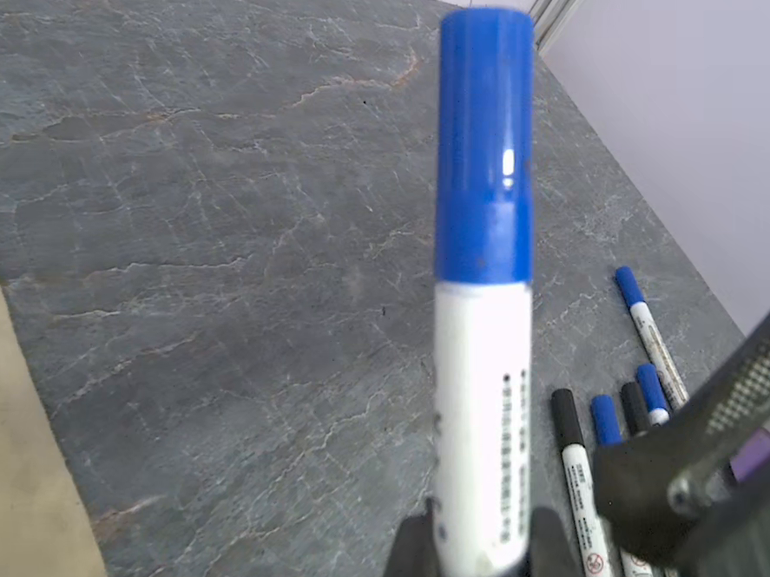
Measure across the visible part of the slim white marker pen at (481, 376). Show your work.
Actual span ≈ 1.3 cm
Opposite edges: (435, 376), (527, 377)
Span in the image = √((527 - 435)² + (377 - 376)²) = 92 px
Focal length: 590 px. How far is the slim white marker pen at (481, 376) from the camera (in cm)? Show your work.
Distance from the camera = focal length · actual span / span in the image = 590 · 1.3 / 92 = 8.3 cm
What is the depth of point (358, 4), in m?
0.55
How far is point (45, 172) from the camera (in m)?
0.28
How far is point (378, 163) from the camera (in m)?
0.42
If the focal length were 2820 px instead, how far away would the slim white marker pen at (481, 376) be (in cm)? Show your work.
Distance from the camera = focal length · actual span / span in the image = 2820 · 1.3 / 92 = 39.8 cm
